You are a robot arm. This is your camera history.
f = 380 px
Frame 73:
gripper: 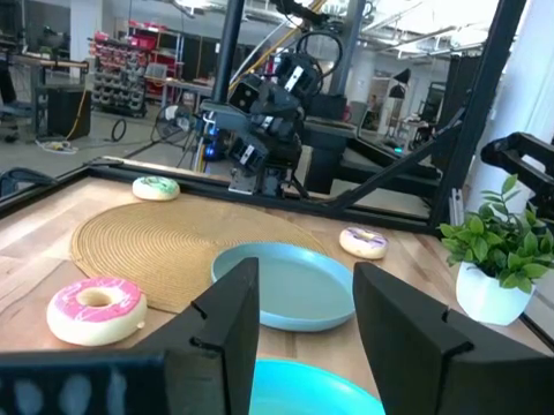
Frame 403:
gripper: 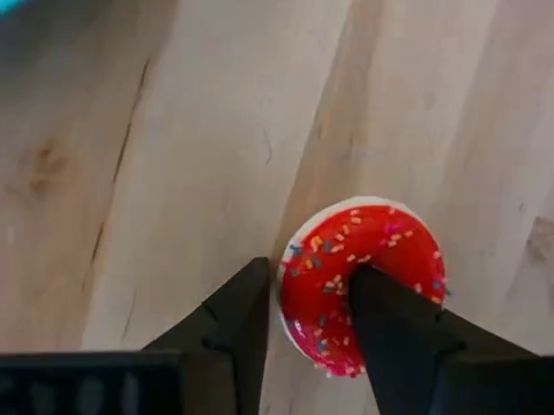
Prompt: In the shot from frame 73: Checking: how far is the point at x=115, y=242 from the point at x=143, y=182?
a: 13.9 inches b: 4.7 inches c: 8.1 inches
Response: c

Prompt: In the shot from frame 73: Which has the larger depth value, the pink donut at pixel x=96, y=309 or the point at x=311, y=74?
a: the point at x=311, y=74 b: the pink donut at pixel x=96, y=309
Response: a

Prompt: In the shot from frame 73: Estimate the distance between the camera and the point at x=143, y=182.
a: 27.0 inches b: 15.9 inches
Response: a

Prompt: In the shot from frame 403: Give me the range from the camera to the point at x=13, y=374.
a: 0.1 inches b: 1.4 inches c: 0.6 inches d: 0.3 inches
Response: b

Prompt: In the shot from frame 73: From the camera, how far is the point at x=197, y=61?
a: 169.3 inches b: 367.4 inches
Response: a

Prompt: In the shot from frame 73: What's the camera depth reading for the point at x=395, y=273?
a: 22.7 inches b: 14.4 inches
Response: a

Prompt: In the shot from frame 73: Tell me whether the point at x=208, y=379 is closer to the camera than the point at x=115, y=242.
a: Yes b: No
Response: a

